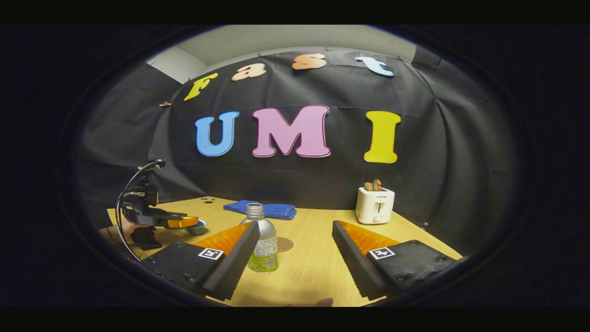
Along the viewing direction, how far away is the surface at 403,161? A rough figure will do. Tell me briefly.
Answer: The camera depth at the surface at 403,161 is 587 mm.
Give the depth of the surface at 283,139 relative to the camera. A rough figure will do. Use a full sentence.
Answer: The distance between the lens and the surface at 283,139 is 692 mm.
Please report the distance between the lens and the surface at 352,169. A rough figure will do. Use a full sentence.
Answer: From the lens, the surface at 352,169 is about 661 mm away.
